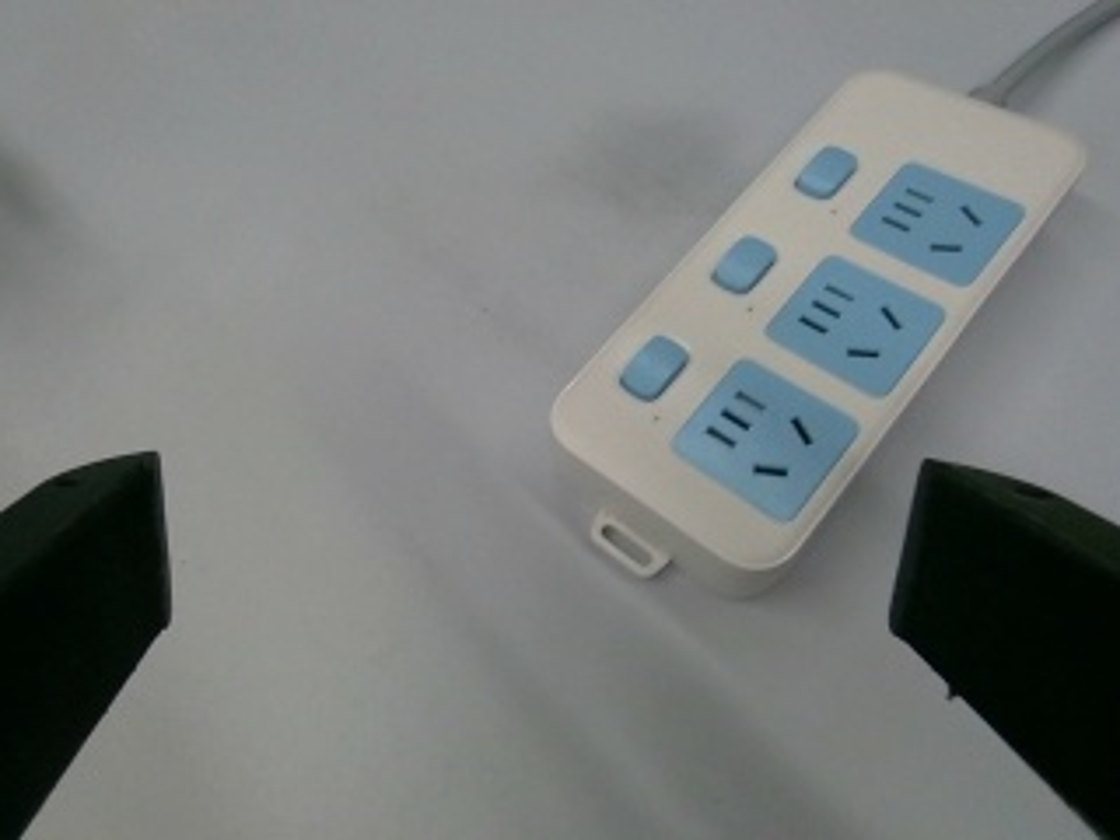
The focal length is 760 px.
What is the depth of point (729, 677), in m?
0.190
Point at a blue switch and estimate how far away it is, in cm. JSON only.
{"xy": [659, 358], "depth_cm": 20.2}
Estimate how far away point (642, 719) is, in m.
0.190
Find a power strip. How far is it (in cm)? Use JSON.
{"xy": [726, 411], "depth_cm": 19.3}
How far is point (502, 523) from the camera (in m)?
0.220
